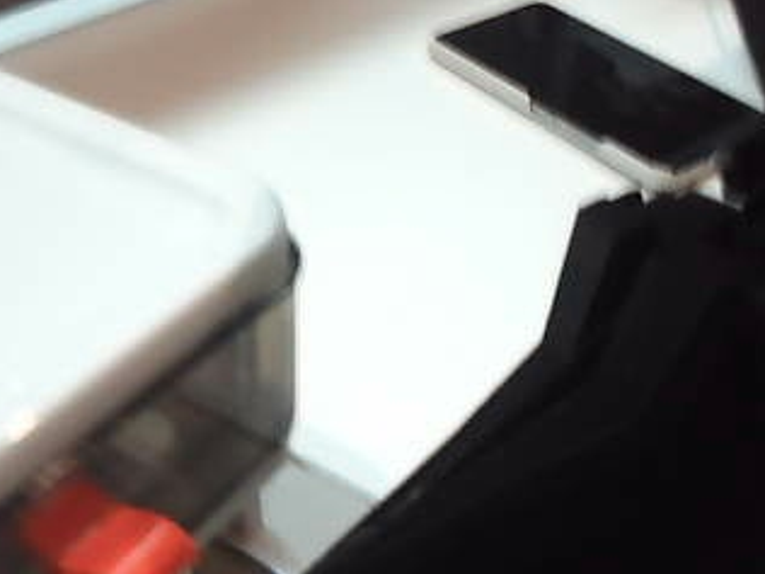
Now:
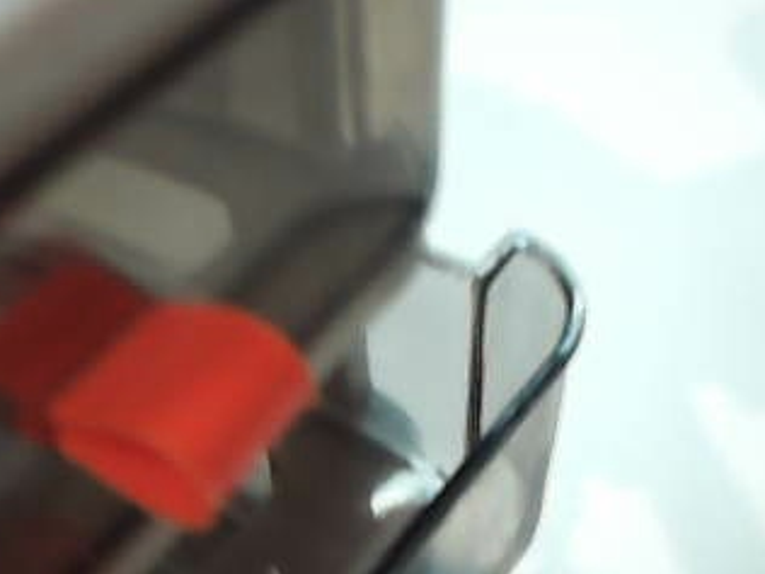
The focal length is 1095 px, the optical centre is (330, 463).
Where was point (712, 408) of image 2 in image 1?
hidden
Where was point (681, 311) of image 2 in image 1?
hidden
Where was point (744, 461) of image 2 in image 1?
out of view
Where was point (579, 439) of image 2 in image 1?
hidden
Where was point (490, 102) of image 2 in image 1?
[385, 287]
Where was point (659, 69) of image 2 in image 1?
[517, 267]
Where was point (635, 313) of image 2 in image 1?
hidden
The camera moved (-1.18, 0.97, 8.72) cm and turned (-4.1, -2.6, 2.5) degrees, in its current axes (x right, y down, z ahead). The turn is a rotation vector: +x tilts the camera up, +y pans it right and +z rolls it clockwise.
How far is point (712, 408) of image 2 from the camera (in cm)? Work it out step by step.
Same point in image 1: hidden, so can't triangulate
Depth by eye ≈ 25.4 cm
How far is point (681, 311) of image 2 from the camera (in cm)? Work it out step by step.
Same point in image 1: hidden, so can't triangulate
Depth by eye ≈ 27.5 cm
